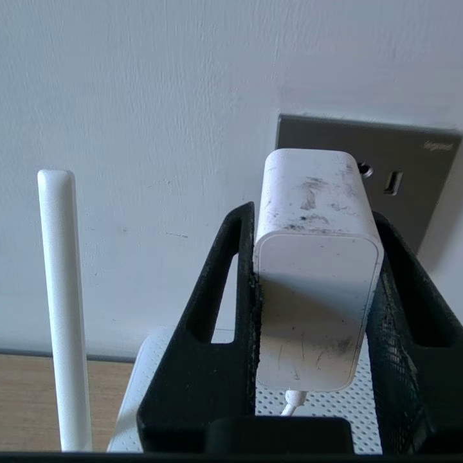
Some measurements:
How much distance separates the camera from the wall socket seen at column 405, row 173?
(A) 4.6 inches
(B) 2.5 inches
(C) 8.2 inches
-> C
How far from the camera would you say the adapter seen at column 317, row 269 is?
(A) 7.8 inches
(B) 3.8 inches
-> B
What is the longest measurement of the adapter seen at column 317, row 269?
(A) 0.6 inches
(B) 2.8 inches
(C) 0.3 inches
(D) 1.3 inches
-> B
